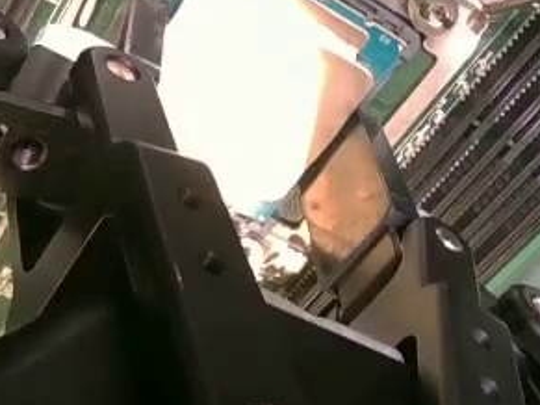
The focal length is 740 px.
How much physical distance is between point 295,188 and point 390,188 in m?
0.039

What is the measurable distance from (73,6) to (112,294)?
0.257ft

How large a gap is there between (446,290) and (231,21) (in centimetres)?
6.3

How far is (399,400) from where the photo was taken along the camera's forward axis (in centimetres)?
9.0

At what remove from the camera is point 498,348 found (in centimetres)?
10.1

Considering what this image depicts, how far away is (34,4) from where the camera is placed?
5.41 inches

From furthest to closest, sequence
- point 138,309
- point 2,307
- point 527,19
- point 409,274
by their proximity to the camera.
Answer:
1. point 2,307
2. point 527,19
3. point 409,274
4. point 138,309

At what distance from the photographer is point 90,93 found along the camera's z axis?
102mm

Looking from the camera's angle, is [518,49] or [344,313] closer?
[344,313]

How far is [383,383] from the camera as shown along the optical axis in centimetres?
9.1

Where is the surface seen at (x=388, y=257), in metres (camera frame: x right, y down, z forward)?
(0.019, 0.009, 0.124)

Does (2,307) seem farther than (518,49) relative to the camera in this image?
Yes

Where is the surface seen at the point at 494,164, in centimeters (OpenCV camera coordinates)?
(5.1, -0.9, 17.0)

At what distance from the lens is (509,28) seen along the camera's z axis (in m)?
0.151

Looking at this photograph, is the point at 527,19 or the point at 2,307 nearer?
the point at 527,19

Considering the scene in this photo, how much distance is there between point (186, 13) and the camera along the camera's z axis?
0.438 ft

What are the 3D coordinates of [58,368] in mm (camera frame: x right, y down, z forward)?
(-20, 15, 69)

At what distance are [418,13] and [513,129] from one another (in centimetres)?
3.8

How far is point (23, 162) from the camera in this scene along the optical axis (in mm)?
98

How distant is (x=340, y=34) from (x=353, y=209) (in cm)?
3.4

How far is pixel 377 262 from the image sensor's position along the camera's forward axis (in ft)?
0.414

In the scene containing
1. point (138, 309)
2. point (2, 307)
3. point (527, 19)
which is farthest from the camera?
point (2, 307)

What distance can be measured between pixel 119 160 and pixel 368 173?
0.063 meters
